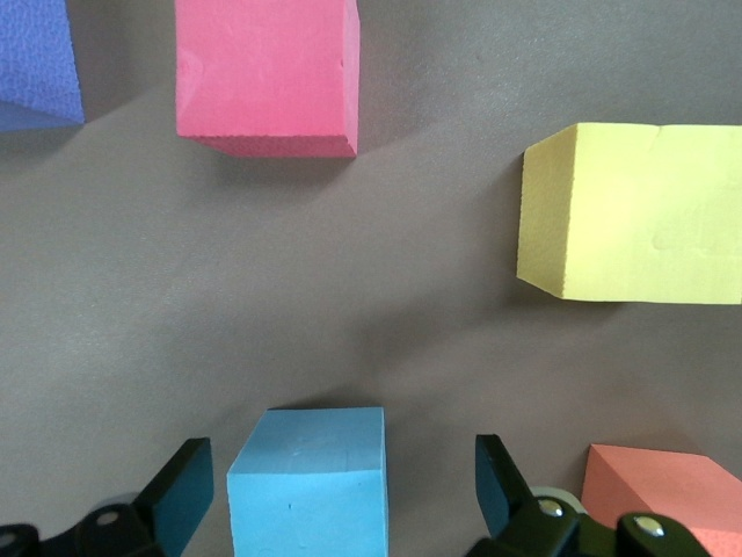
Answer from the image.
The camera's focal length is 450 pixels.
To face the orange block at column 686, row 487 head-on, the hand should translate 14.9 centimetres right and 3.5 centimetres down.
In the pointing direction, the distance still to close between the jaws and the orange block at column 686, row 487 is 2.6 centimetres.
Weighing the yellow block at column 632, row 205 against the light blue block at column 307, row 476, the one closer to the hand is the light blue block.
